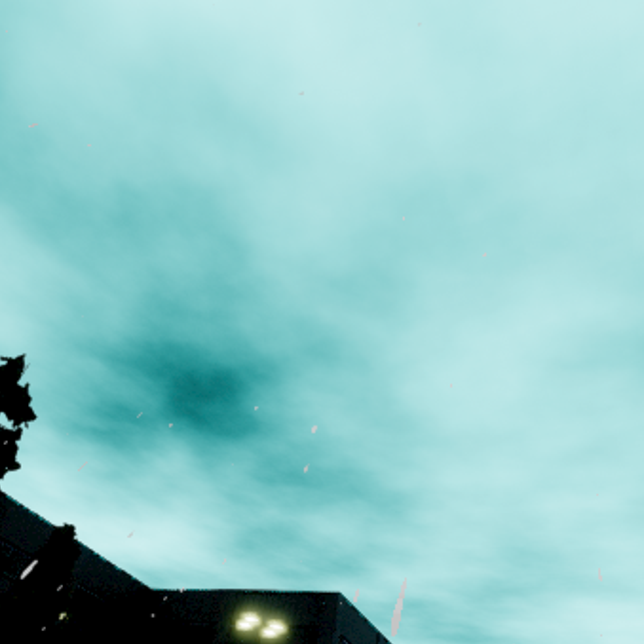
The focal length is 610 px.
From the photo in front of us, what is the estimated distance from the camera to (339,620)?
3671 centimetres

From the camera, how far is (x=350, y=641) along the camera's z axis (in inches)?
1499

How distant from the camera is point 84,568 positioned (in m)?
38.8

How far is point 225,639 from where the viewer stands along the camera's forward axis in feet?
125
